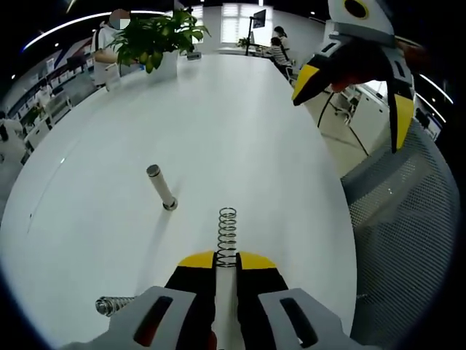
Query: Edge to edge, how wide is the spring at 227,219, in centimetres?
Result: 1.7 centimetres
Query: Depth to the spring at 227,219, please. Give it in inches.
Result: 6.0 inches
